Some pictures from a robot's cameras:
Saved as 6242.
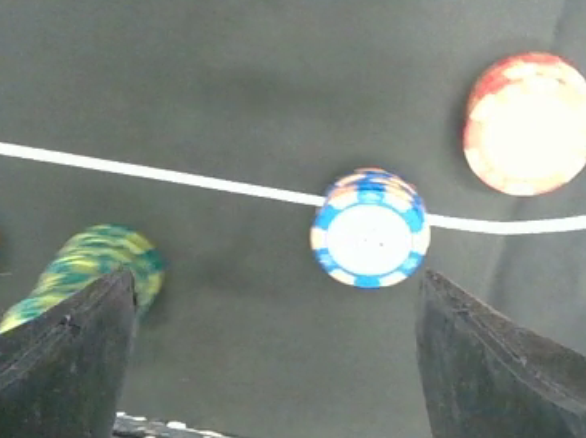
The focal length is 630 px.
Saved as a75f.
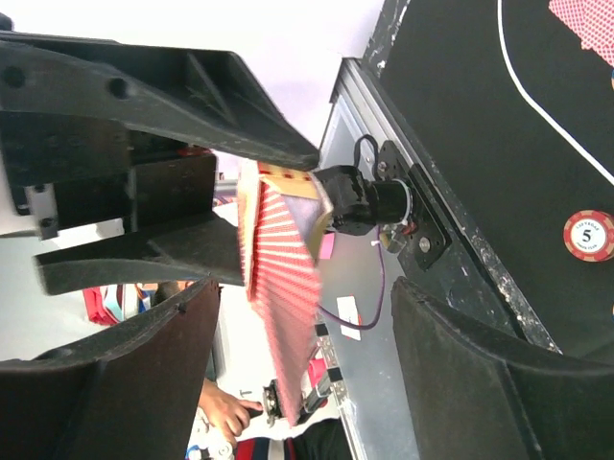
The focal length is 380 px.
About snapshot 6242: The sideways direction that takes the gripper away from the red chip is left.
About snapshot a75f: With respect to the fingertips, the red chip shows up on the right side of the frame.
